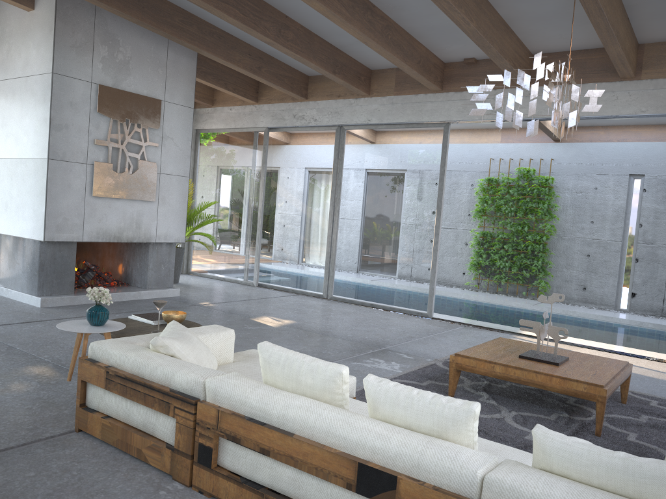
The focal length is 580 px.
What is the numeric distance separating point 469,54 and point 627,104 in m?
2.01

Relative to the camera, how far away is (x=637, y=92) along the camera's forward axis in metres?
6.48

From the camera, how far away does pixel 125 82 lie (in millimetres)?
7244

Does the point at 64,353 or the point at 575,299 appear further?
the point at 575,299

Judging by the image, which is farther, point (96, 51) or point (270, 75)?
point (270, 75)

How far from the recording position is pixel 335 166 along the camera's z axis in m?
9.08

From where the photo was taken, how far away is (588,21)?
19.8 feet

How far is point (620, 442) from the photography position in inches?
147

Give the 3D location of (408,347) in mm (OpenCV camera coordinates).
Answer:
(800, 1040, 6087)

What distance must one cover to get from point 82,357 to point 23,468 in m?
0.65

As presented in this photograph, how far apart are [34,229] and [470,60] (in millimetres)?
5785

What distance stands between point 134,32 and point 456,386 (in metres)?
5.87

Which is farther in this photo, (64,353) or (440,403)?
(64,353)

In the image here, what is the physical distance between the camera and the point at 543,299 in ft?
14.7

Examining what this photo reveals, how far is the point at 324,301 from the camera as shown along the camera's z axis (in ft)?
29.1

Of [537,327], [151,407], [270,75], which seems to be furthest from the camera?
[270,75]

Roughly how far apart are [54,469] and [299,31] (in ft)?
19.1

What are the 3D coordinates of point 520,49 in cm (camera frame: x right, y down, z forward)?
(220, -236, 677)

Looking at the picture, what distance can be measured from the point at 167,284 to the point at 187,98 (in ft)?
8.68

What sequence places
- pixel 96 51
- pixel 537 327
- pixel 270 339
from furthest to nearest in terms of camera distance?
pixel 96 51 > pixel 270 339 > pixel 537 327

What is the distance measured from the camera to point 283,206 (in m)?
9.71

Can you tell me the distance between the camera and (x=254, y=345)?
221 inches

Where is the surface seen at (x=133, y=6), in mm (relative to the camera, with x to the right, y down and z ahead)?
(-2266, -2769, 6556)
